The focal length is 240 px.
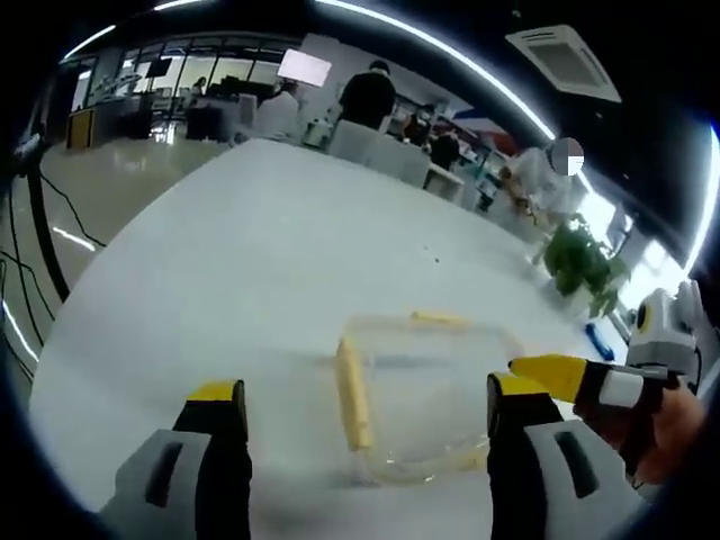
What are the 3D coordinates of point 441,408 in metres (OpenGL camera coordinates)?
(0.069, -0.130, -0.187)

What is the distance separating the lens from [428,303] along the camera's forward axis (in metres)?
0.320

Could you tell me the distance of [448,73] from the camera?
10.981ft

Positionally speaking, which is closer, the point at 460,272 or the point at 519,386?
the point at 519,386

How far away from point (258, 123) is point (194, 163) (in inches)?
51.02

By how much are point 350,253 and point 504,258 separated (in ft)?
1.930

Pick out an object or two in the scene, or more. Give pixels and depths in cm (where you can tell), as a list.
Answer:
- broad white table (224, 281): 21.1 cm
- green potted plant (578, 264)

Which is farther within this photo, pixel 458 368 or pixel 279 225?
pixel 279 225

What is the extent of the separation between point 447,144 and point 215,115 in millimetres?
3903

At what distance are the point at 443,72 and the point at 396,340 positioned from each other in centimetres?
524.9

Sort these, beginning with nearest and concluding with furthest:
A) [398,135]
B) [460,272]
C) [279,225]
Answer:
[279,225]
[460,272]
[398,135]

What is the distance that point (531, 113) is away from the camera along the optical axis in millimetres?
2748

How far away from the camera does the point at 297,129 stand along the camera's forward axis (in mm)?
1932

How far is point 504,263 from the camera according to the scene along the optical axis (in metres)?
0.643

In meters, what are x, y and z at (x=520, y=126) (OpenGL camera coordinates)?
(3.519, 3.289, -3.923)

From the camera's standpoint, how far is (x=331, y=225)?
15.25 inches

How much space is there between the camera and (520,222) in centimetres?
123.2

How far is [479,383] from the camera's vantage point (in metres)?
0.230
